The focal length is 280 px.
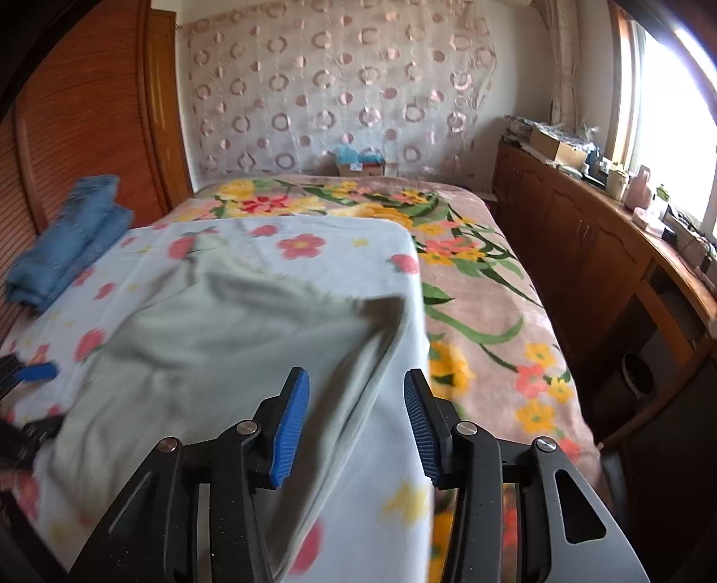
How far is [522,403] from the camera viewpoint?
16.88 inches

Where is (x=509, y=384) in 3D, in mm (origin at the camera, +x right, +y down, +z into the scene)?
(290, 143, 462)

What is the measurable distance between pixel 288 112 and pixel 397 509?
2.072 m

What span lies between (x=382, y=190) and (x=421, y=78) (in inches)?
39.54

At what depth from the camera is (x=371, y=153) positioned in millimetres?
1723

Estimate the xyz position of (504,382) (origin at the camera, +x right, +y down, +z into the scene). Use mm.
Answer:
(279, 140, 464)

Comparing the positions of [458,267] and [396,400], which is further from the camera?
[458,267]

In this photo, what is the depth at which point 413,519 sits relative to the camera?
0.364ft

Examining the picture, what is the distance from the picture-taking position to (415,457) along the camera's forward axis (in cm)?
13.6

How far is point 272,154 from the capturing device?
1745 millimetres

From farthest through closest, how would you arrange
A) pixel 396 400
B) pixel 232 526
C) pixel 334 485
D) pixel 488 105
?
pixel 488 105, pixel 396 400, pixel 334 485, pixel 232 526

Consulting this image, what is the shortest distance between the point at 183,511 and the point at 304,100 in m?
2.049

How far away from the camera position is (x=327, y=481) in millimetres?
123

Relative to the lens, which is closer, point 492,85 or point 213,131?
point 492,85

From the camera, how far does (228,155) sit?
174.7cm

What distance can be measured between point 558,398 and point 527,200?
1.377 metres

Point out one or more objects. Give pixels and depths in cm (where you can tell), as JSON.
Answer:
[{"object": "pants", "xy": [215, 341]}, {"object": "wooden panel", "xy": [81, 126]}, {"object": "sheet", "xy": [341, 251]}, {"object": "floral blanket", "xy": [484, 287], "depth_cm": 67.9}]

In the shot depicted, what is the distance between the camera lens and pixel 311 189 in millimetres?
1208
